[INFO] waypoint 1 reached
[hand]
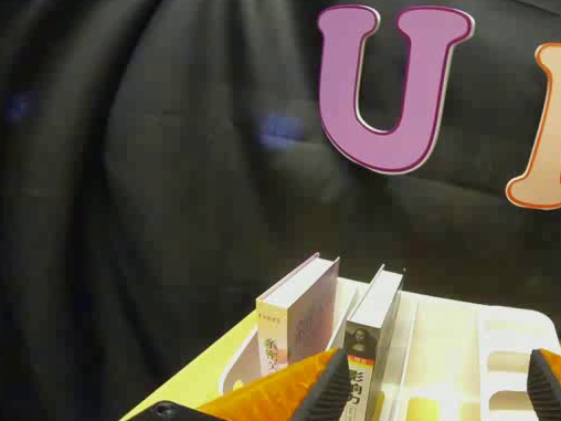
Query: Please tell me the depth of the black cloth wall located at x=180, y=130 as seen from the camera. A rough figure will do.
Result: about 59 centimeters
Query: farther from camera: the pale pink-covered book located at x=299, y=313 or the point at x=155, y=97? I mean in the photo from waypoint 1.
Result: the point at x=155, y=97
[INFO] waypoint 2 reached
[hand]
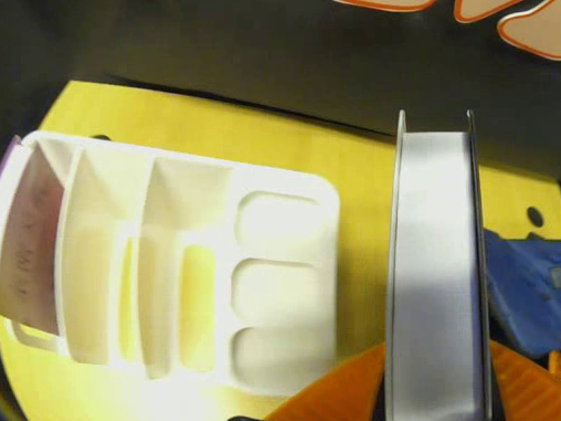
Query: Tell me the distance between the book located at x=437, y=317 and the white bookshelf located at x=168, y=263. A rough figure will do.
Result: about 42 centimeters
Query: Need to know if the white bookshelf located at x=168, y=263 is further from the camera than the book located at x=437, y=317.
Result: yes
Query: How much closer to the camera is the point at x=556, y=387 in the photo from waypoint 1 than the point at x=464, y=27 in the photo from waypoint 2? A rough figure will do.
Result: 21 centimeters
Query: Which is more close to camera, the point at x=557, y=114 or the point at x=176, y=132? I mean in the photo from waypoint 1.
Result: the point at x=557, y=114
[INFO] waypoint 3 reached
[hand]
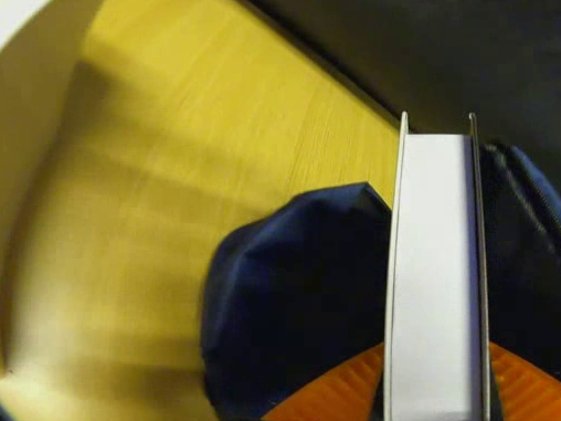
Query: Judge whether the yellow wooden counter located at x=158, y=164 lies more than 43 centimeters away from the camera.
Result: no
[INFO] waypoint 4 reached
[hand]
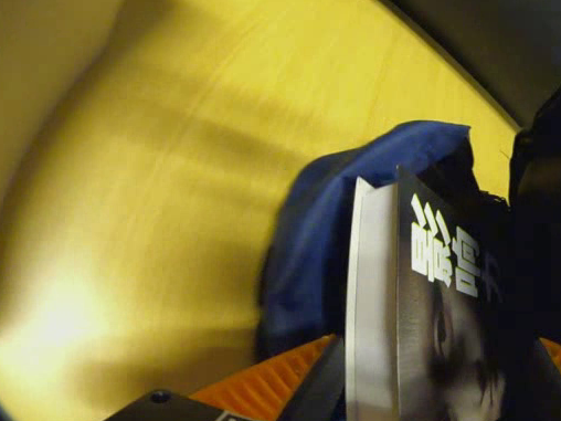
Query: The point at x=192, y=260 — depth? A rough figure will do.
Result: about 18 centimeters
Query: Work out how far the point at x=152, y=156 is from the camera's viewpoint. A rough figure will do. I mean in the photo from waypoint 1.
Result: about 59 centimeters
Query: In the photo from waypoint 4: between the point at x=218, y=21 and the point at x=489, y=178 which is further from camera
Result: the point at x=489, y=178
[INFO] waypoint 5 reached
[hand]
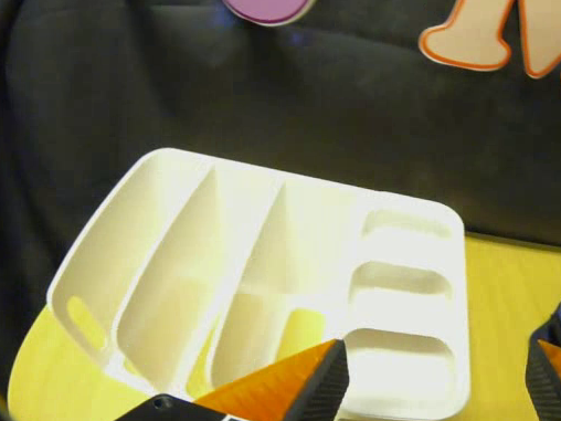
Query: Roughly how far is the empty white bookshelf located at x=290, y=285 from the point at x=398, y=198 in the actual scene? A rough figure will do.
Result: about 20 centimeters
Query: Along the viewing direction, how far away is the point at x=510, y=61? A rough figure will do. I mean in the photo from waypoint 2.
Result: about 31 centimeters
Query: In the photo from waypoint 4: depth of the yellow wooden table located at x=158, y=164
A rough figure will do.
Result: about 18 centimeters
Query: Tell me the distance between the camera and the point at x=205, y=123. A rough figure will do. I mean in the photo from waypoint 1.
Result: about 59 centimeters
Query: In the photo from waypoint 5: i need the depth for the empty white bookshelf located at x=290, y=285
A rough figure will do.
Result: about 45 centimeters
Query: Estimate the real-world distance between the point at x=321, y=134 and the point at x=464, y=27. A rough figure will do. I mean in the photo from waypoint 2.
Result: about 30 centimeters
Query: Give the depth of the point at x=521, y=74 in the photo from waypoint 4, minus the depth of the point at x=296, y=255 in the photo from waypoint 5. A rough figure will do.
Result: -13 centimeters
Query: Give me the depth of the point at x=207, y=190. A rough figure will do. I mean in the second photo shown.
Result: about 38 centimeters
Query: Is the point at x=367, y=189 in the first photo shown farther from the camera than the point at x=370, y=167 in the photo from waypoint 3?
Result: yes
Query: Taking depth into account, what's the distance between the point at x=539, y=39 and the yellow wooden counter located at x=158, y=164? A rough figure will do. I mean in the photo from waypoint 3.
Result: about 35 centimeters
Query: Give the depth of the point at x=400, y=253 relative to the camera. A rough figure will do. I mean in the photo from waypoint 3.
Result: about 11 centimeters
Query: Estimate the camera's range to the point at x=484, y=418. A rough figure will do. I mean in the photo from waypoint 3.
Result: about 7 centimeters
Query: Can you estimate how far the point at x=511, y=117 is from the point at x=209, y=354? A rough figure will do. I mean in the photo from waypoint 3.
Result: about 37 centimeters
